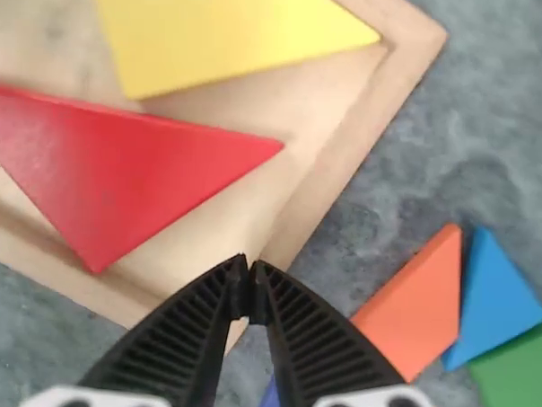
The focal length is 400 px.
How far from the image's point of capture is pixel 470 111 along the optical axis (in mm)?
113

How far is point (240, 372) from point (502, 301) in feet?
0.285

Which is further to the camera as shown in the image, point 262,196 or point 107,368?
point 262,196

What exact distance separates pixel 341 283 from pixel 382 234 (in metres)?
0.021

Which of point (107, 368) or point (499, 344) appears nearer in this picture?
point (107, 368)

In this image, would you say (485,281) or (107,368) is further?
(485,281)

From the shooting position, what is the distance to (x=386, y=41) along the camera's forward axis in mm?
107

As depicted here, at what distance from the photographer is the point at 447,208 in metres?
0.120

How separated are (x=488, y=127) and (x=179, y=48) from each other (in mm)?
88

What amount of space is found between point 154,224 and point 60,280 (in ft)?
0.120

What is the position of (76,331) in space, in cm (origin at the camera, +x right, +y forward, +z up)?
(-6.5, 13.8, -4.3)

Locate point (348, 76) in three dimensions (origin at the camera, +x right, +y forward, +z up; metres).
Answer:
(0.021, 0.111, 0.035)

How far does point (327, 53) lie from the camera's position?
0.352ft

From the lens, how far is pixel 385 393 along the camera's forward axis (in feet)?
0.239

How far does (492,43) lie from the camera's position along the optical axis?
0.356 feet

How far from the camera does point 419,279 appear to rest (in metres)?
0.119

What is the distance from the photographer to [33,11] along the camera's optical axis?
11.1 centimetres
